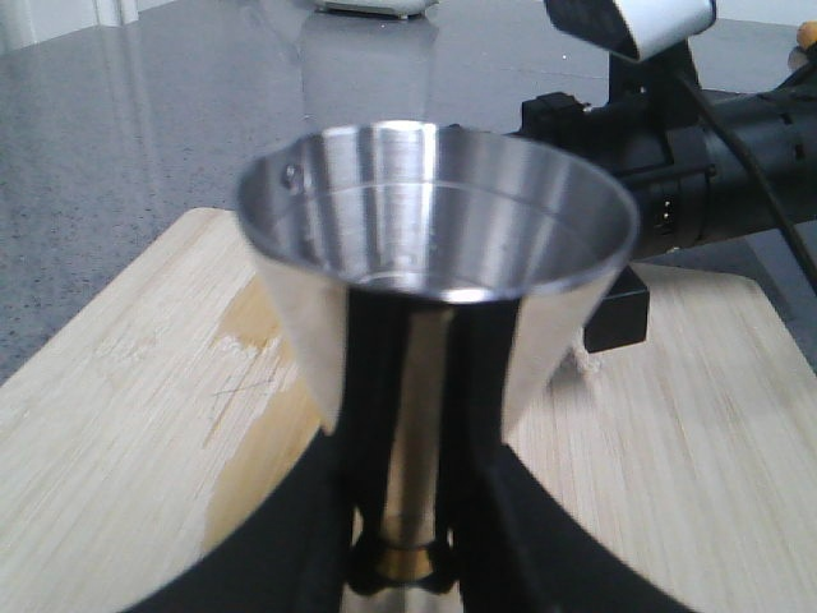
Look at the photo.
Q: Work out how far the gripper fingertips are from the jigger at x=438, y=262. Report lengths in centimeters. Round it. Digits only.
A: 4
